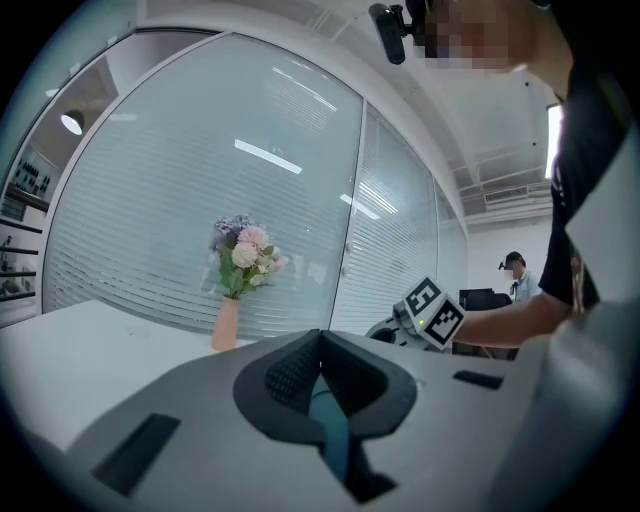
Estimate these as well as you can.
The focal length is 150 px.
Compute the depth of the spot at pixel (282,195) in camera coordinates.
Roughly 48.8 cm.

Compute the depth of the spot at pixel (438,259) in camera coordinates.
Roughly 121.4 cm.

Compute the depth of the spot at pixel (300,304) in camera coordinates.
Roughly 50.3 cm.

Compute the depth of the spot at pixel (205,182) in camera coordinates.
Roughly 36.3 cm.

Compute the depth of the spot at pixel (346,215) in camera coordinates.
Roughly 62.4 cm.

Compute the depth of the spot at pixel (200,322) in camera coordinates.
Roughly 34.5 cm.

